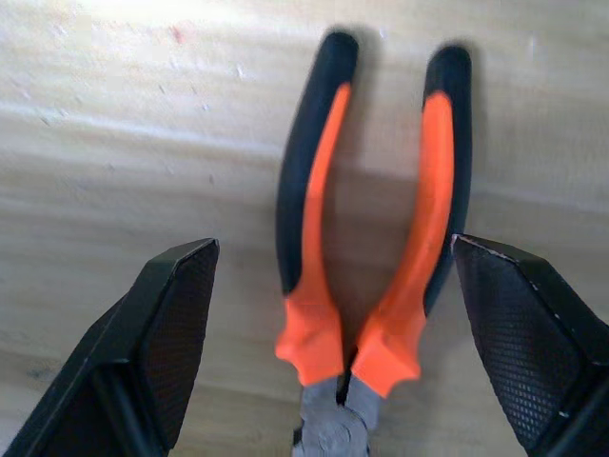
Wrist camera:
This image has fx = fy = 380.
### Which has the larger distance to the camera, the spot at (36, 40) or the spot at (193, 367)?
the spot at (36, 40)

### How far apart, point to point, are the spot at (318, 306) and the pliers at (434, 190) (cm)?
4.6 cm

### distance camera the pliers at (434, 190)
(Unit: cm)
10.5 cm

### How far away from the viewer does the spot at (318, 306) sit (cm)?
10.8 cm

### Work out how far the spot at (157, 14) is from the camera's viewpoint. (Unit: cm)
11.2 cm

### What's the distance between the spot at (36, 40) and the spot at (193, 367) (cm)?
11.0 cm

